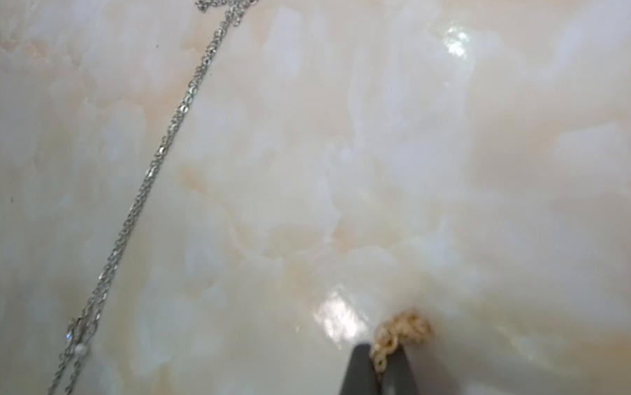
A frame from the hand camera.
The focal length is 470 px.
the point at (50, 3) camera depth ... 24 centimeters
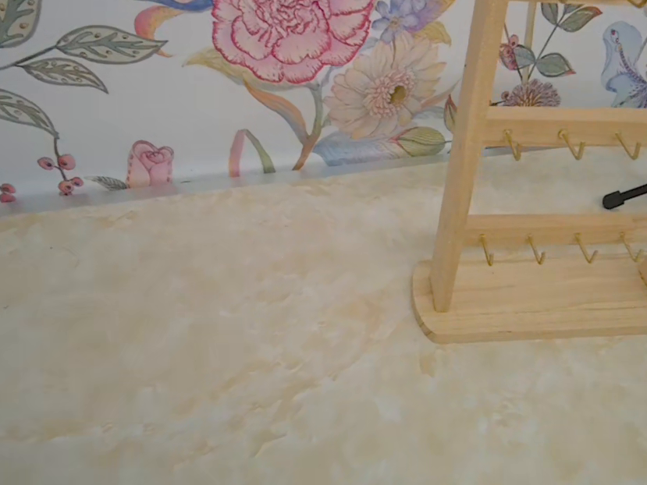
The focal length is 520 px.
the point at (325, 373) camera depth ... 42 centimeters
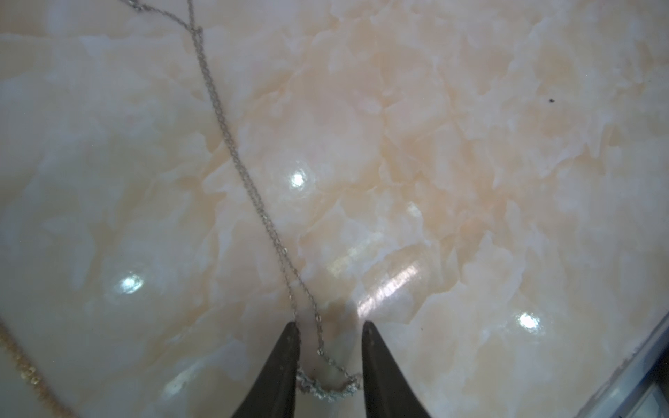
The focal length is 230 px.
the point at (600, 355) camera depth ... 13 centimeters
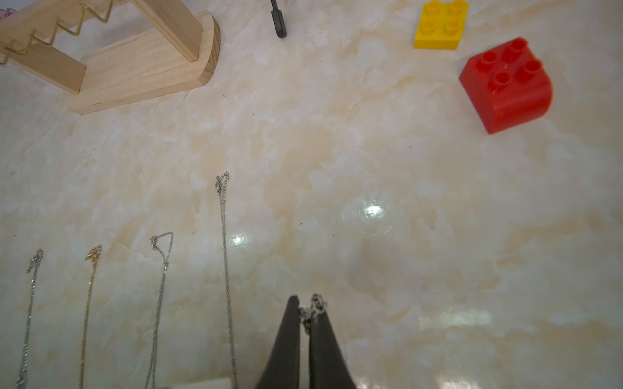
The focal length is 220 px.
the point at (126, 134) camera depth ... 28 centimeters
